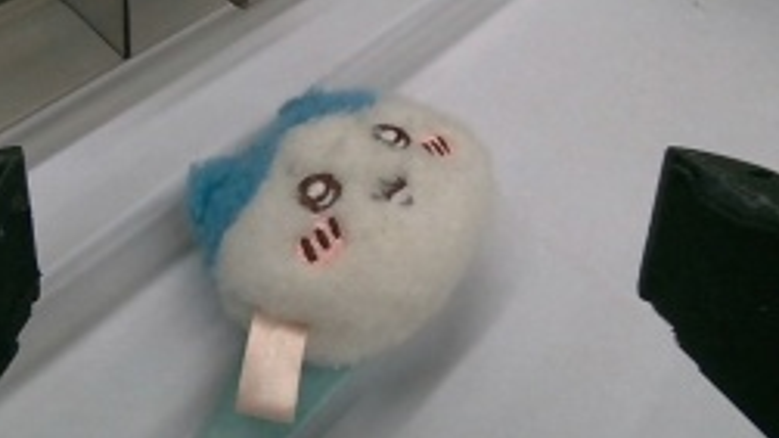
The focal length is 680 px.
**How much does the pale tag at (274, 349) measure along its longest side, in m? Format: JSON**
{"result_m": 0.016}

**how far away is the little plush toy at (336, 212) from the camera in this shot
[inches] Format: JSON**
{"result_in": 4.9}

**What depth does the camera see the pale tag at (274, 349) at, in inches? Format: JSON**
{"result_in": 4.7}

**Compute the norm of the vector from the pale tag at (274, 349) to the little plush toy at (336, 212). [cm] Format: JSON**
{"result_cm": 2.7}

